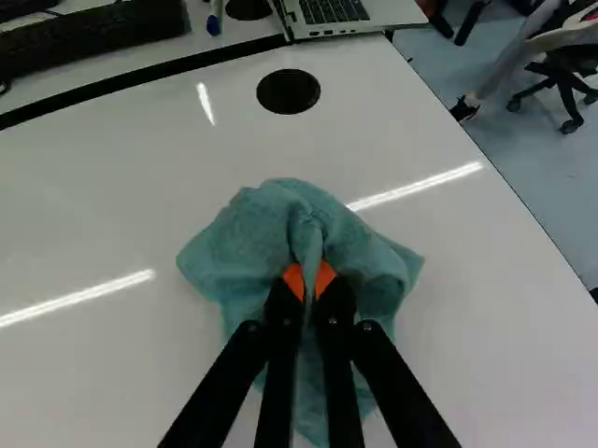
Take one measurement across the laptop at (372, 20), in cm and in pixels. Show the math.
Actual span: about 23.3 cm
Edges: (281, 20), (428, 20)
Apparent span = 428 - 281 = 147 px
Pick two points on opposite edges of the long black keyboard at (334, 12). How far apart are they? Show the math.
Actual span: about 10.2 cm
Edges: (302, 12), (365, 12)
Apparent span = 365 - 302 = 63 px
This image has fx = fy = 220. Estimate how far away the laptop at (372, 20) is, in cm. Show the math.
Depth = focal length * actual span / apparent span = 220 * 23.3 / 147 = 34.9 cm
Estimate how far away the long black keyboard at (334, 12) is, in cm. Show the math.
Depth = focal length * actual span / apparent span = 220 * 10.2 / 63 = 35.6 cm
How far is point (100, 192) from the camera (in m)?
0.25
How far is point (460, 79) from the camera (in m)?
1.45
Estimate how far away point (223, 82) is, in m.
0.32
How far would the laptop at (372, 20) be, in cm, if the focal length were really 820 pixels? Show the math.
Depth = focal length * actual span / apparent span = 820 * 23.3 / 147 = 130.0 cm
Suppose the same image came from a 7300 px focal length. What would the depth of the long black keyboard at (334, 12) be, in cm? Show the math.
Depth = focal length * actual span / apparent span = 7300 * 10.2 / 63 = 1181.9 cm
